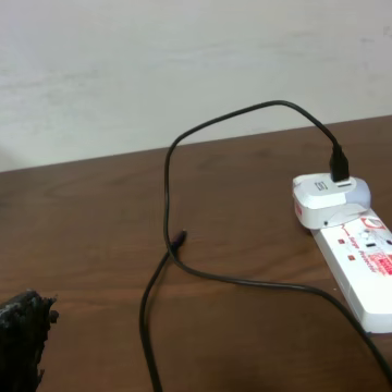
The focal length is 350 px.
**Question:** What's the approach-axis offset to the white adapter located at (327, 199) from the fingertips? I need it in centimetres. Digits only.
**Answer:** 22.7

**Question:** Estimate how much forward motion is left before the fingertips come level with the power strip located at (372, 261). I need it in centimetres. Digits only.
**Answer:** 16.4

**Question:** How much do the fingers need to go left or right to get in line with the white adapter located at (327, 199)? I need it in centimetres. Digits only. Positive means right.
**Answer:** +10.4

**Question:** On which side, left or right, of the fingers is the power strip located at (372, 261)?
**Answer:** right

